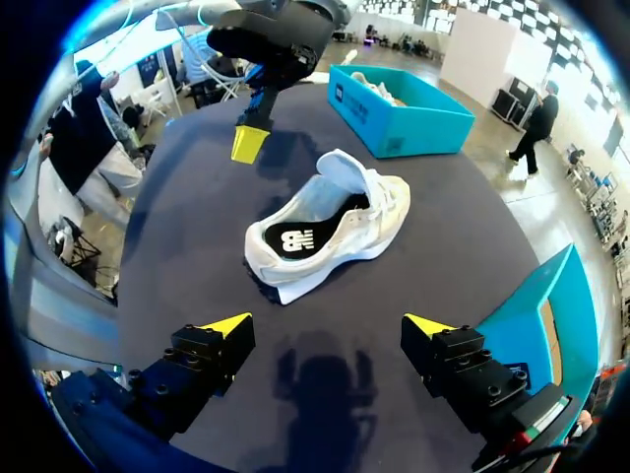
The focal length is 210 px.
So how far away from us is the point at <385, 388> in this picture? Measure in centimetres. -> 22.8cm.
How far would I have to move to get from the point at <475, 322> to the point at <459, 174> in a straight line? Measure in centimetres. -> 37.2cm.
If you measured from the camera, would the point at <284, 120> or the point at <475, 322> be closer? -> The point at <475, 322>.
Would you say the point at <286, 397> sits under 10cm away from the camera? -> No.
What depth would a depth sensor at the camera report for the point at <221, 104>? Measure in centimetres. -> 61.4cm.
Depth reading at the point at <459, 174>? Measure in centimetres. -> 44.7cm.
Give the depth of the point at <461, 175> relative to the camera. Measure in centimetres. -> 44.6cm.
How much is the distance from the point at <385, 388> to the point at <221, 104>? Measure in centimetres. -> 98.7cm.
